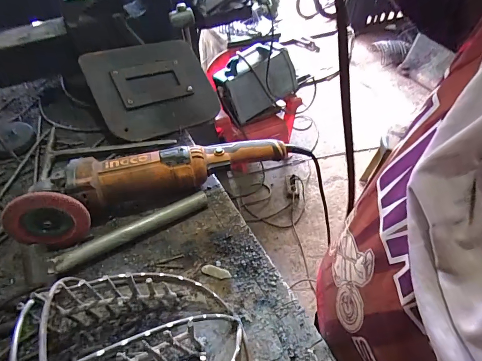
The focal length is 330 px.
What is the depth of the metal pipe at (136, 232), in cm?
44.8
